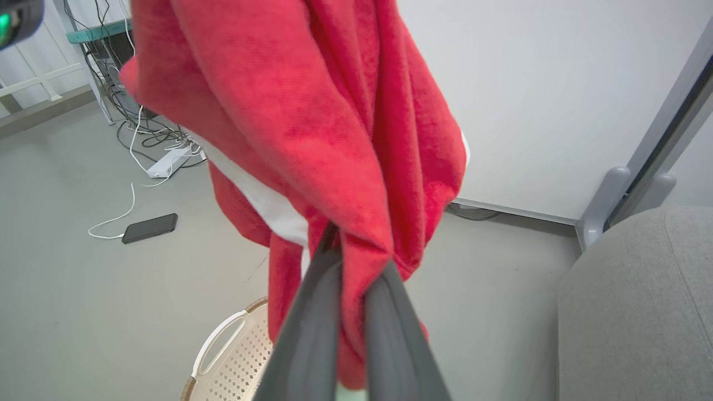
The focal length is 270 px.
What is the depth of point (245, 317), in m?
0.453
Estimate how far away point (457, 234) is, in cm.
74.3
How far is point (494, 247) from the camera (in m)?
0.700
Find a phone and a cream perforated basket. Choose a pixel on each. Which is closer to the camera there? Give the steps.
Phone: at (149, 227), depth ≈ 86.5 cm
Cream perforated basket: at (223, 356), depth ≈ 42.7 cm
Compare the depths: 42.7 < 86.5
Answer: cream perforated basket
